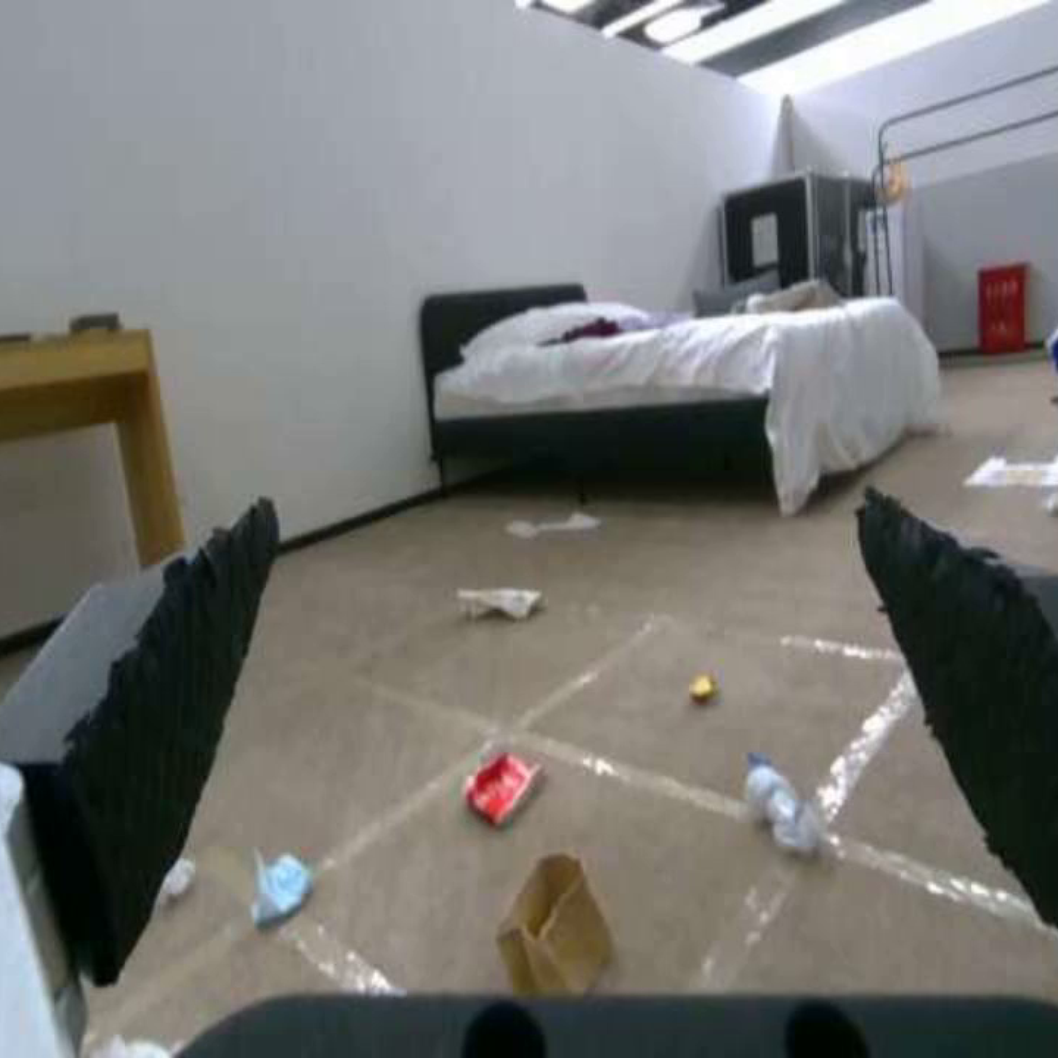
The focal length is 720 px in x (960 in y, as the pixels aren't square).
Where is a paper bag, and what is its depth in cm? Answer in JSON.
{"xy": [557, 927], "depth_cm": 85.4}
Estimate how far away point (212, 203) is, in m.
2.95
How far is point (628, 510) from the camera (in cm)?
295.5
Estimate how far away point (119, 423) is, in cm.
265.0
